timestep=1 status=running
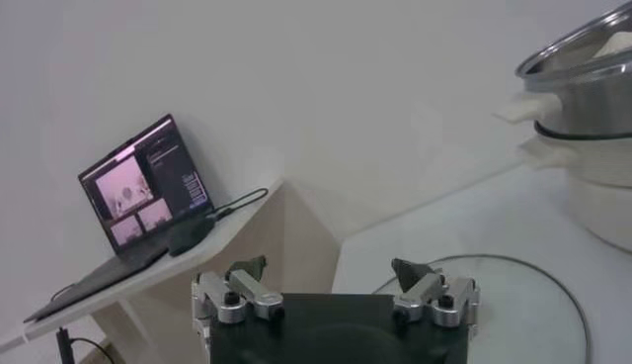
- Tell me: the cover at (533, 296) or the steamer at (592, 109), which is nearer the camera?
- The steamer
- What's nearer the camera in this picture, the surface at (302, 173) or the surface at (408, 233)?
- The surface at (408, 233)
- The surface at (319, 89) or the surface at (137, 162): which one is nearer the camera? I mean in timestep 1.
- The surface at (319, 89)
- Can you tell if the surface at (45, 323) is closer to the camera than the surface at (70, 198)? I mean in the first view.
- Yes
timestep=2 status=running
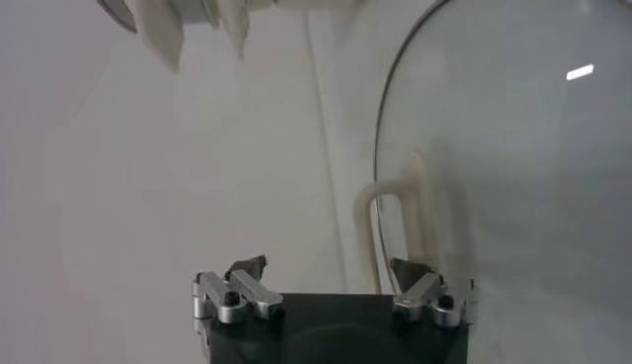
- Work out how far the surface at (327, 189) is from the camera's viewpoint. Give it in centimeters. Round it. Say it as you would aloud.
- Fifty-seven centimetres
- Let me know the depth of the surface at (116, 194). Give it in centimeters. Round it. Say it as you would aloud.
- Fifty-three centimetres
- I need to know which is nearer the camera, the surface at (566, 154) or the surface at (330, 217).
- The surface at (566, 154)
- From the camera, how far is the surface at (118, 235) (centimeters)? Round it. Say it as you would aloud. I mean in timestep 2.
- Fifty-three centimetres
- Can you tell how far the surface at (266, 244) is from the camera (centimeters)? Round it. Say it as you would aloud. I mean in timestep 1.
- Eighty-four centimetres
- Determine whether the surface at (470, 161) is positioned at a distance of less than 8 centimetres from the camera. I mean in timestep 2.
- No
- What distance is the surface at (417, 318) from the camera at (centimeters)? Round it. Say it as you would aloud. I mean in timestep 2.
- Fifteen centimetres
